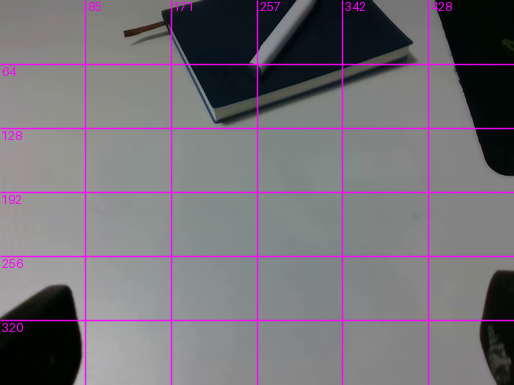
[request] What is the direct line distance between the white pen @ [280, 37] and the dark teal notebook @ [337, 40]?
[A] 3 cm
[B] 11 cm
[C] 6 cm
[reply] [C]
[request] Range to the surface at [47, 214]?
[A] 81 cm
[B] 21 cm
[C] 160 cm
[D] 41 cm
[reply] [D]
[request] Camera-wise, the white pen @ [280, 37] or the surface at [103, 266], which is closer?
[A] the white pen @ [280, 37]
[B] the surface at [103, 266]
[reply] [B]
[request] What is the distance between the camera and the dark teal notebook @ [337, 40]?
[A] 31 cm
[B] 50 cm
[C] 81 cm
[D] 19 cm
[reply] [B]
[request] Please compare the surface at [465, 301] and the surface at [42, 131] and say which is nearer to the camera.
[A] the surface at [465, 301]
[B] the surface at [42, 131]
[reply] [A]
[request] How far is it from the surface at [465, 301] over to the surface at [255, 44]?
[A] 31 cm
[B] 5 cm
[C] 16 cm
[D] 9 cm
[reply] [A]
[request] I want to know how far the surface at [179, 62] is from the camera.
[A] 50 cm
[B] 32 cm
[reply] [A]
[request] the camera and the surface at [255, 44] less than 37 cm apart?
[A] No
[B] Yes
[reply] [A]
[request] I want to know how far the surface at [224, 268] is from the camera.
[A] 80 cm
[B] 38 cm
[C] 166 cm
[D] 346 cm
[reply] [B]
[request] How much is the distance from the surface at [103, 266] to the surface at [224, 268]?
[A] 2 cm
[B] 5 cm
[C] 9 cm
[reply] [C]
